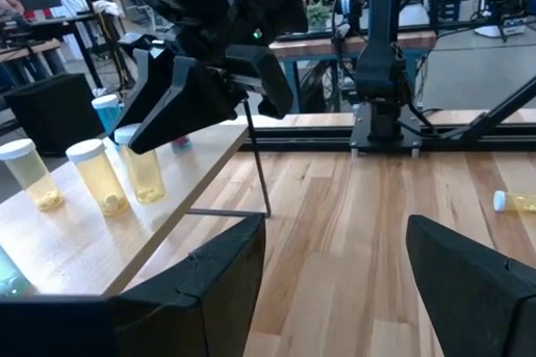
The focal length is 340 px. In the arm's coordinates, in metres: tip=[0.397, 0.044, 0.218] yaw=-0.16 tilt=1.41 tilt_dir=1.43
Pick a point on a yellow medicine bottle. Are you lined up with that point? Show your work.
Yellow medicine bottle: at (84, 153)
Spot straight below the gripper: below the picture
Error right in the picture: about -0.194 m
Error up in the picture: about 0.150 m
Picture right, in the arm's axes = (cos(yaw), sin(yaw)) = (cos(-0.16), sin(-0.16)) = (0.987, -0.159)
Picture up, in the arm's axes = (-sin(yaw), cos(yaw)) = (0.159, 0.987)
Move = error right * picture right + error up * picture up = -0.194 * (0.987, -0.159) + 0.150 * (0.159, 0.987) = (-0.168, 0.179) m
New position = tip + move = (0.397, 0.044) + (-0.168, 0.179) = (0.229, 0.223) m
Length of the move = sqrt((-0.168)^2 + 0.179^2) = 0.245 m
Lined up (within 0.02 m)? 0.245 >= 0.02, so no
